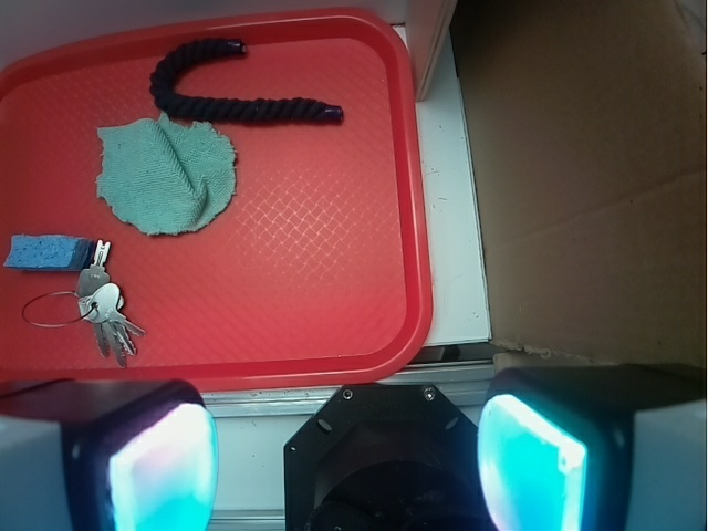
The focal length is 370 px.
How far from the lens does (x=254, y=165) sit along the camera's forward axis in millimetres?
289

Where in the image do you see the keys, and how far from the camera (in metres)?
[105,308], 0.279 metres

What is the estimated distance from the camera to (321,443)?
0.256 m

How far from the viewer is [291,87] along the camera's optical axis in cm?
29.4

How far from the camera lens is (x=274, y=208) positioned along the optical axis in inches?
11.25

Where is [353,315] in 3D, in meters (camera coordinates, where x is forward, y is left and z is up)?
(0.277, -0.013, -0.034)

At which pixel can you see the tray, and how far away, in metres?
(320, 277), 0.280 metres

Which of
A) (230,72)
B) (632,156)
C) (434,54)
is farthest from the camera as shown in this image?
(230,72)

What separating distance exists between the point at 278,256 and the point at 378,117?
0.136 meters

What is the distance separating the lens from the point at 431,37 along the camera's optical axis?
22.9 centimetres

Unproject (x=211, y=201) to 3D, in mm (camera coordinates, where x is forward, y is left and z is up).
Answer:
(285, 98, 54)

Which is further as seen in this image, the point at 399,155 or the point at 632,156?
the point at 399,155

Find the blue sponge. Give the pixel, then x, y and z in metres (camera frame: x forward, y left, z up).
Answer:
[45,251], at (0.265, 0.223, 0.015)

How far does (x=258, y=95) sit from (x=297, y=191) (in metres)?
0.088

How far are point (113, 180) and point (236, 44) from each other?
0.150 meters

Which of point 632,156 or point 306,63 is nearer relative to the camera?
point 632,156

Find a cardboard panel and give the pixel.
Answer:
(586, 165)

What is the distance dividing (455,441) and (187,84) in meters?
0.349

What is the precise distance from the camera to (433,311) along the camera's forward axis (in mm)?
271

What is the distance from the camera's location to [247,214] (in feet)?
0.939

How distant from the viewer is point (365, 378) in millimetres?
266
